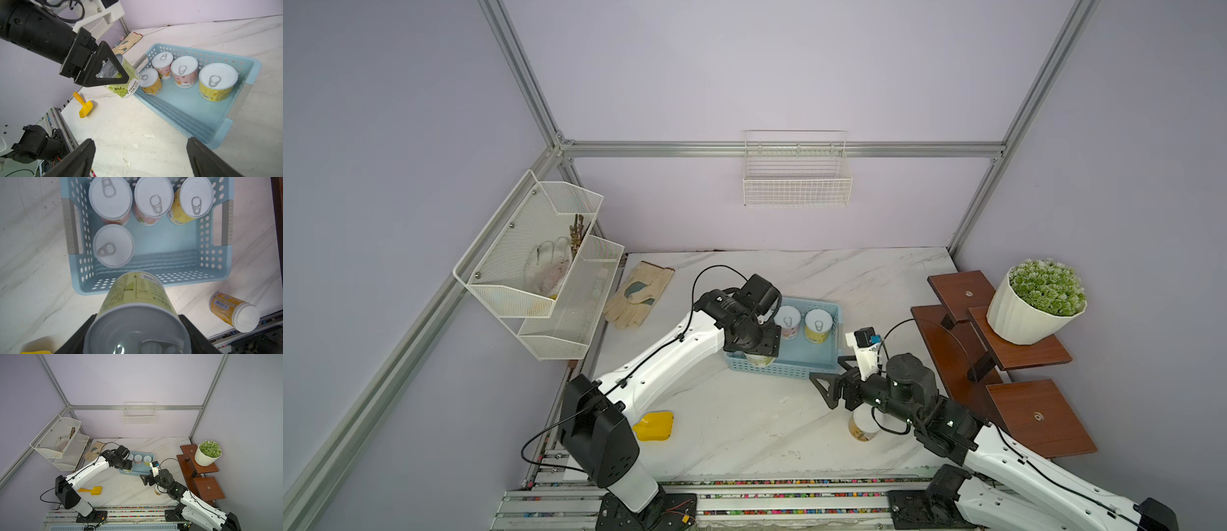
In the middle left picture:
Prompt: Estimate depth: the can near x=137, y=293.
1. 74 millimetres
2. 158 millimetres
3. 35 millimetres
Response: 1

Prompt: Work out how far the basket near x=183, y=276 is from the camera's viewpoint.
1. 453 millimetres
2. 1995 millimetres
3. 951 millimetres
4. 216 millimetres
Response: 4

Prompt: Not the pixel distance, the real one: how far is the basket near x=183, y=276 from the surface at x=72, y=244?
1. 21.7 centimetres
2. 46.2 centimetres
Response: 1

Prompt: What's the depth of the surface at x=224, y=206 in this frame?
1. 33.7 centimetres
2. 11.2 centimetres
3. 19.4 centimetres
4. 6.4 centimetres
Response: 3

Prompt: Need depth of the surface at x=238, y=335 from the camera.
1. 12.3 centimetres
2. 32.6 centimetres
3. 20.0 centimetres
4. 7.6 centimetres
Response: 2

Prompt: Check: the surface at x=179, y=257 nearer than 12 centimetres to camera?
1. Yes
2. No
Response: 2

